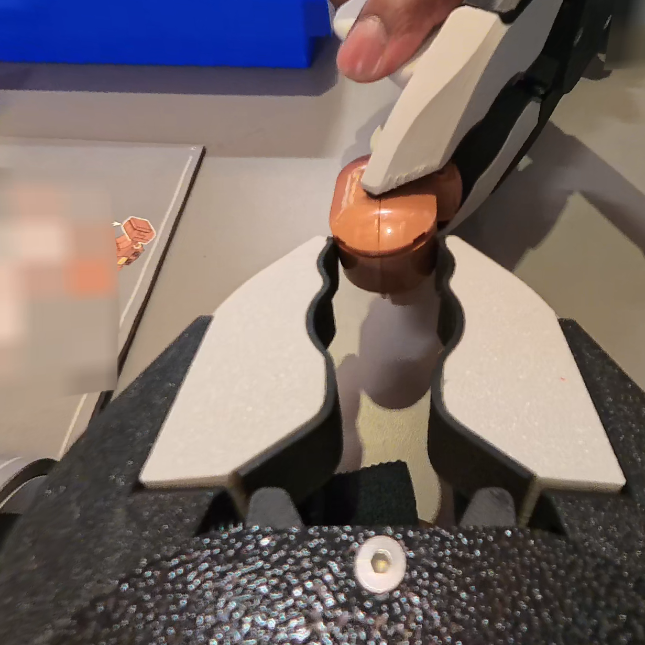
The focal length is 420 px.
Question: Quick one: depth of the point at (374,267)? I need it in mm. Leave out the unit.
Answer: 118

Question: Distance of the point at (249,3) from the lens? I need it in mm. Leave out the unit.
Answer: 249

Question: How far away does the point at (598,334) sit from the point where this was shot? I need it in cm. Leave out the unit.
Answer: 18.3

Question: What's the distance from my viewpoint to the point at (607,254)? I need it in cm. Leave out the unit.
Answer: 20.0

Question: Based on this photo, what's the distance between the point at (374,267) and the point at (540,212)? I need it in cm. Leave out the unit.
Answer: 15.3

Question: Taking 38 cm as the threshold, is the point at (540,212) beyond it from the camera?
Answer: No

